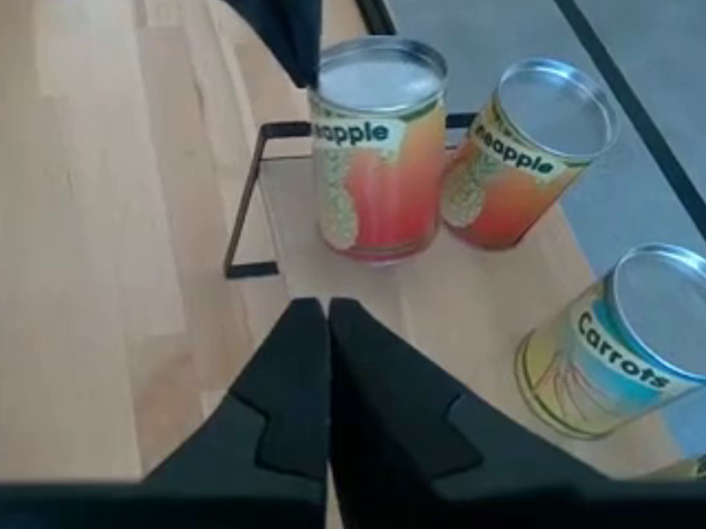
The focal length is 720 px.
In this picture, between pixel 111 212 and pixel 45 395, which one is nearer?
pixel 45 395

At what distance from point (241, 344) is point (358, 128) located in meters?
0.26

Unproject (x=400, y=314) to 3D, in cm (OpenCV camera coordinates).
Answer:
(2.6, 2.8, 42.1)

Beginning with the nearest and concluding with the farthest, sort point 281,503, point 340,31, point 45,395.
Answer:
point 281,503 → point 45,395 → point 340,31

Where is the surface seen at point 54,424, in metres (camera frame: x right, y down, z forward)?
(-0.203, 0.109, 0.472)

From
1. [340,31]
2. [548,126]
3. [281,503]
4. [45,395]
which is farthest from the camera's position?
[340,31]

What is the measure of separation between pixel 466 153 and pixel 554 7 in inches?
79.65

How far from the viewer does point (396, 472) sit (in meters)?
0.07

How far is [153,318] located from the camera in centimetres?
52.9

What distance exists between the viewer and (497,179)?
16.20 inches

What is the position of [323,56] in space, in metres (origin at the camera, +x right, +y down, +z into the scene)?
(-0.015, -0.100, 0.339)

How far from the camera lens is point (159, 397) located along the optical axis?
19.79 inches

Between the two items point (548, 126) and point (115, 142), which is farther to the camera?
point (115, 142)

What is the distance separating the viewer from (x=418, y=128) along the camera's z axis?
33.4 centimetres

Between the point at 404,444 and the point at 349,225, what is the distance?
12.28 inches

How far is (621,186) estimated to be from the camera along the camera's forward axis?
76.00 inches

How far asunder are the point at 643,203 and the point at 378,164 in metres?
1.73

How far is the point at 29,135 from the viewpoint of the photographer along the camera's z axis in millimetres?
573

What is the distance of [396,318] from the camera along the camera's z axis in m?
0.42

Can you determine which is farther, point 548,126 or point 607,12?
point 607,12

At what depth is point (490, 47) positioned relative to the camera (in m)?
2.06

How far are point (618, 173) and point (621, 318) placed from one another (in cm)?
172.6

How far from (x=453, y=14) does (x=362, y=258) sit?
73.59 inches
